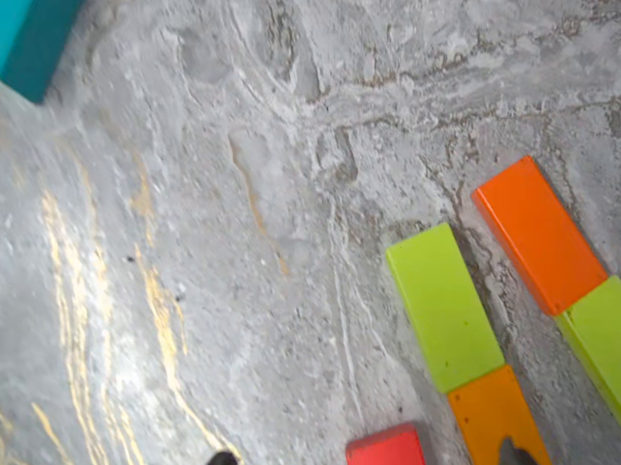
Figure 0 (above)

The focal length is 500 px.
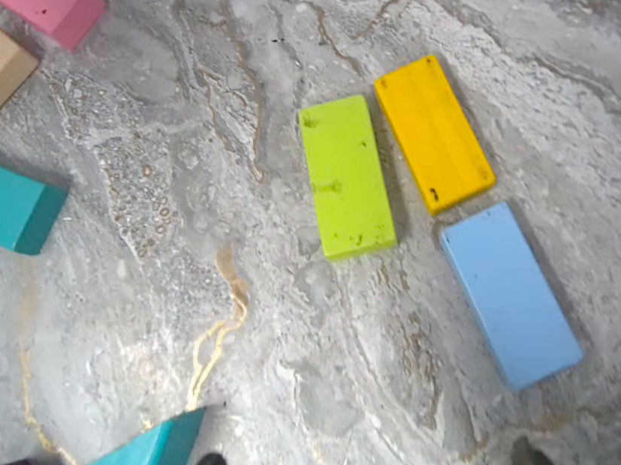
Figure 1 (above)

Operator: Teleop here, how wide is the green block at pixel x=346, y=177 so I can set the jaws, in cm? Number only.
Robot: 2.9
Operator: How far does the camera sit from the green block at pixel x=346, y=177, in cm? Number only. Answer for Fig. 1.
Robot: 20.5
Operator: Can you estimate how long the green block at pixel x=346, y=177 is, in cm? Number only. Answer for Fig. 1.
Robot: 6.1
